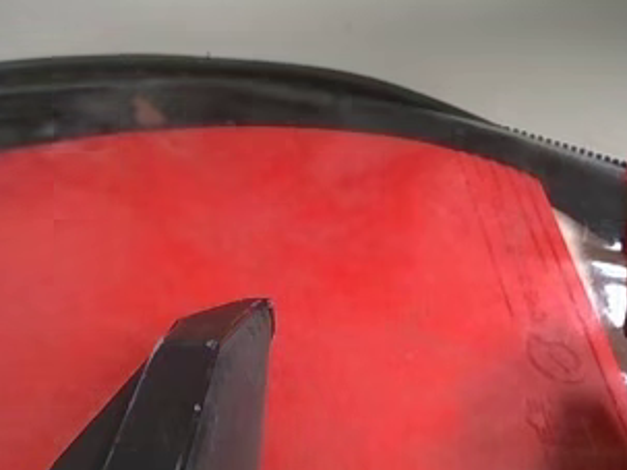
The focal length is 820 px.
Q1. Compute the depth of the table tennis paddle at (342, 315) in camera coordinates.
a: 18 centimeters
b: 12 centimeters
A1. b

Q2. How much further away from here is the point at (294, 228) than the point at (526, 425)?
a: 4 centimeters
b: 3 centimeters
c: 6 centimeters
d: 9 centimeters
A2. b

Q3. Work out how far the point at (406, 172) is from the camera's viewpoint.
a: 14 centimeters
b: 22 centimeters
A3. a

Q4. Which one is more in the foreground, the point at (205, 255) or the point at (555, 402)?
a: the point at (205, 255)
b: the point at (555, 402)
A4. b

Q5. Tell me how far into the scene the point at (253, 421) sits, measured from the camera.
a: 9 centimeters
b: 5 centimeters
A5. a

Q6. how far is the table tennis paddle at (342, 315) from the point at (555, 402) in real life
a: 3 centimeters
b: 5 centimeters
A6. a

